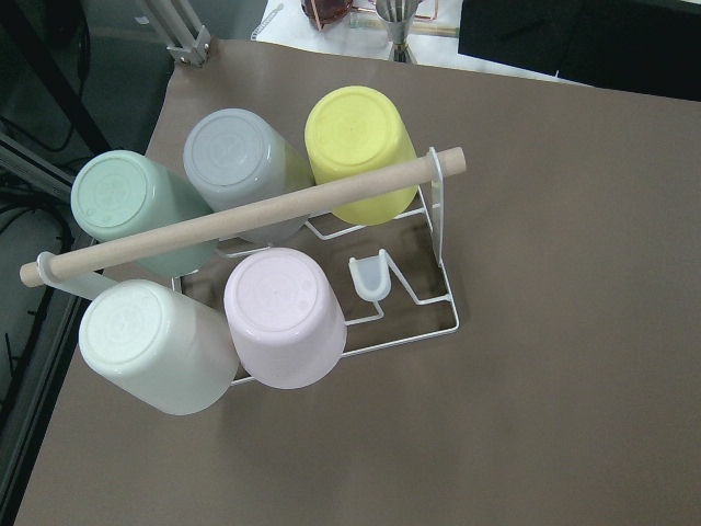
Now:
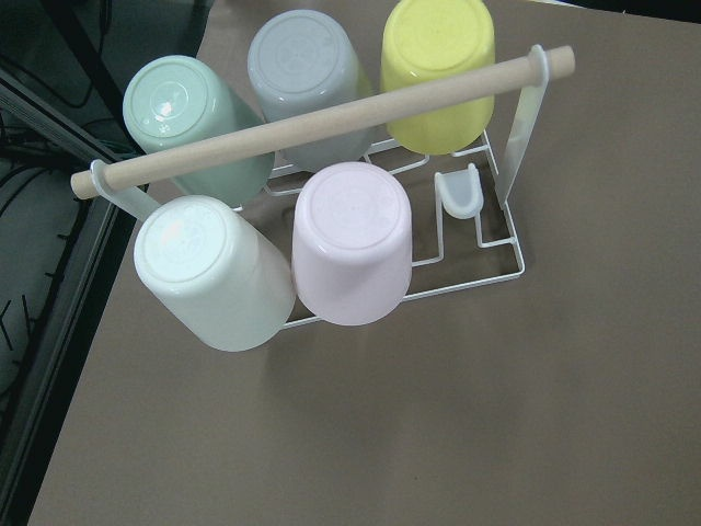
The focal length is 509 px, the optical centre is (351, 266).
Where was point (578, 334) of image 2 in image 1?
[510, 385]
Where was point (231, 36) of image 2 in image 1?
[189, 105]
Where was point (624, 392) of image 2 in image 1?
[553, 439]
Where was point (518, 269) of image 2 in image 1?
[454, 324]
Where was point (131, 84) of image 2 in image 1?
[79, 177]
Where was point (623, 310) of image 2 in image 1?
[551, 361]
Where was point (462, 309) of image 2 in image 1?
[403, 362]
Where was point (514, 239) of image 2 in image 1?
[449, 296]
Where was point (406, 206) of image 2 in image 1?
[325, 287]
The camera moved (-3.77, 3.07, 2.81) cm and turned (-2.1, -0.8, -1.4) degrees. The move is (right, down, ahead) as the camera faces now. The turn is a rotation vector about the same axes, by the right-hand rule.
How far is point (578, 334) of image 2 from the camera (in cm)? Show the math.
In image 1: (510, 385)
Lens distortion: small
Corrected for the turn = (510, 385) rotated by (2.1, 0.8, 1.4) degrees = (514, 370)
Shift in x = 514 - 578 = -64 px
Pixels from centre = 514 - 351 = 163 px
Depth = (focal length · move right - pixels from centre · move ahead) / shift = (509 · (-3.77) - 163 · 2.81) / (-64) = (-1918.93 - 458.03) / (-64) = -2376.96 / (-64) = 37.1 cm
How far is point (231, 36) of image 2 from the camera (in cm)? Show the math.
In image 1: (189, 105)
Lens distortion: small
Corrected for the turn = (189, 105) rotated by (2.1, 0.8, 1.4) degrees = (199, 81)
Shift in y = 81 - 36 = 45 px
Pixels from centre = 81 - 266 = -185 px
Depth = (focal length · move down - pixels from centre · move ahead) / shift = (509 · 3.07 - (-185) · 2.81) / 45 = (1562.63 - (-519.85)) / 45 = 2082.48 / 45 = 46.3 cm
